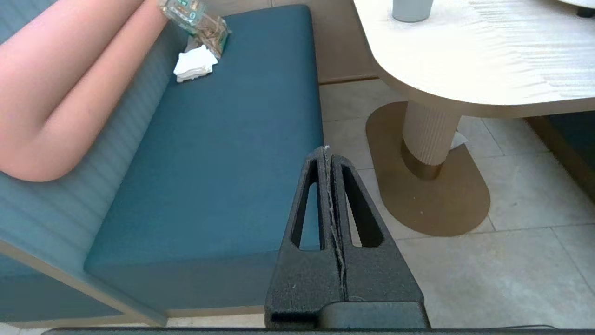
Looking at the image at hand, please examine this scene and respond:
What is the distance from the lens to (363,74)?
163.1cm

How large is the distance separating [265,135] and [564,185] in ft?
3.666

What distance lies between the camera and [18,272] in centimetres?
60.4

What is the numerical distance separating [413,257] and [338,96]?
2.983 ft

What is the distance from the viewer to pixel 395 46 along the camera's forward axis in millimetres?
448

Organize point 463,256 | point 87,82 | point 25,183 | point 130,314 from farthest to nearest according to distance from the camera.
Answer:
point 463,256
point 130,314
point 87,82
point 25,183

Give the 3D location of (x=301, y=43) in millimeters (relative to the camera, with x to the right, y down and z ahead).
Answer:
(18, -451, 1069)

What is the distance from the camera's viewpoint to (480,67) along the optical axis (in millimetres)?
390

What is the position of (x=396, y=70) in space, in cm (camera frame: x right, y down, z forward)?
(13.5, -13.6, 40.7)

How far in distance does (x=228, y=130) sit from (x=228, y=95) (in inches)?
6.67

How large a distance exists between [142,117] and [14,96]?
1.253 ft

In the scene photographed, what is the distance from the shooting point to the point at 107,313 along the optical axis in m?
0.859

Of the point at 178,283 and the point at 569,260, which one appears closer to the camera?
the point at 178,283

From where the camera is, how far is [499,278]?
3.056 feet

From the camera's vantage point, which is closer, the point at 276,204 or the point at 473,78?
the point at 473,78

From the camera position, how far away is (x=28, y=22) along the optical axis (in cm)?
59.9

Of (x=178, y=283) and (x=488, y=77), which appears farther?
(x=178, y=283)

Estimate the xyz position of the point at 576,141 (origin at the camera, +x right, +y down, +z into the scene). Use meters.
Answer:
(1.021, -0.108, 1.093)

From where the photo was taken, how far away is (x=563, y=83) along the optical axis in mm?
353

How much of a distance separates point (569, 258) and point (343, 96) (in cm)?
110.4

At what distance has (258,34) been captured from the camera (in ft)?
3.797

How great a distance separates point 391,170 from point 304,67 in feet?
1.829

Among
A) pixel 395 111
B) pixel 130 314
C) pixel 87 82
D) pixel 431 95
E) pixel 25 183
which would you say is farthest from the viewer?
pixel 395 111
